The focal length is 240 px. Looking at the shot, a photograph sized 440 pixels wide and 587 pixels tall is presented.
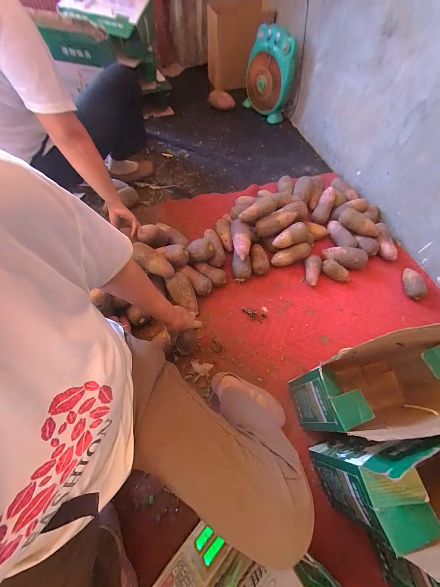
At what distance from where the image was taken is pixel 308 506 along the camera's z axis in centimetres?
32.1

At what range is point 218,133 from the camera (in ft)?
4.306

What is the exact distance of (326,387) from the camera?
0.540 meters

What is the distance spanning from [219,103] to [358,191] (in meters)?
0.841

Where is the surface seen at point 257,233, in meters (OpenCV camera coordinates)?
(0.145, -0.230, 0.943)

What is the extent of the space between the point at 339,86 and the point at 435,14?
0.380 metres

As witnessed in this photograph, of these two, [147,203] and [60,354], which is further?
[147,203]

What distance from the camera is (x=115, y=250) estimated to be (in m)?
0.329

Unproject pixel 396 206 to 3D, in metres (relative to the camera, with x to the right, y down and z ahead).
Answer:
(0.701, -0.344, 0.969)

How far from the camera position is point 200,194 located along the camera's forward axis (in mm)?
1076

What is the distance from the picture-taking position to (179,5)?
3.438 ft

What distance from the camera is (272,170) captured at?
3.951 ft

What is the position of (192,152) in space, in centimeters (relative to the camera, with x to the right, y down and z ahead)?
(-13.4, -69.7, 120.7)

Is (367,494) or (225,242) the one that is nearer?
(367,494)

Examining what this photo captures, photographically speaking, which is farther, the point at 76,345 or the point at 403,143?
the point at 403,143

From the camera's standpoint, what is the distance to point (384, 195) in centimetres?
100.8

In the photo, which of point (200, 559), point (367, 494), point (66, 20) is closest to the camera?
point (367, 494)

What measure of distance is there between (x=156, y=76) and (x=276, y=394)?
56.32 inches

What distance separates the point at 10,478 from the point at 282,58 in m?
1.619

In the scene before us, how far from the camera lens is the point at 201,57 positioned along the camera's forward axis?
50.69 inches

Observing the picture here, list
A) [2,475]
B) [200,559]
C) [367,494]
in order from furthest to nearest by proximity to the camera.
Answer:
[200,559] > [367,494] > [2,475]

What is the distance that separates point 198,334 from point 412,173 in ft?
3.187

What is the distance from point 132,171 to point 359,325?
108.3 cm
